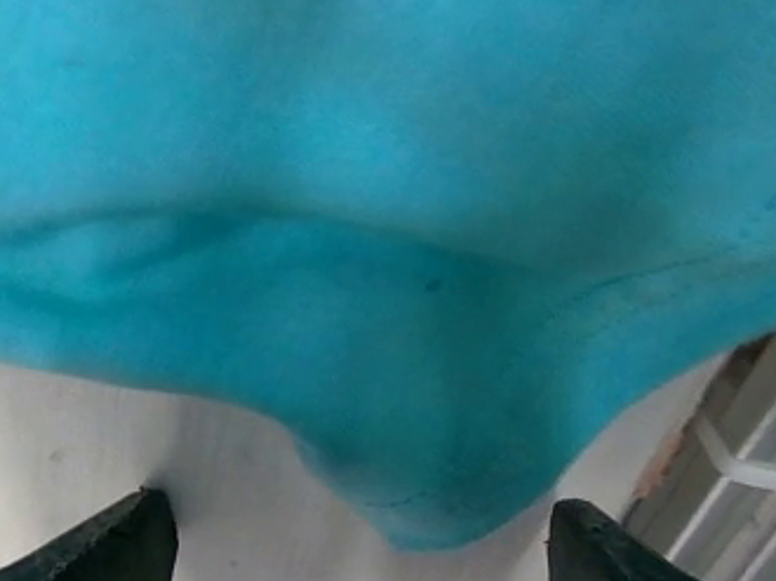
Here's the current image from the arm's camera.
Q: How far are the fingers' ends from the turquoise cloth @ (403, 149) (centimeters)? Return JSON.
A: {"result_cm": 7.1}
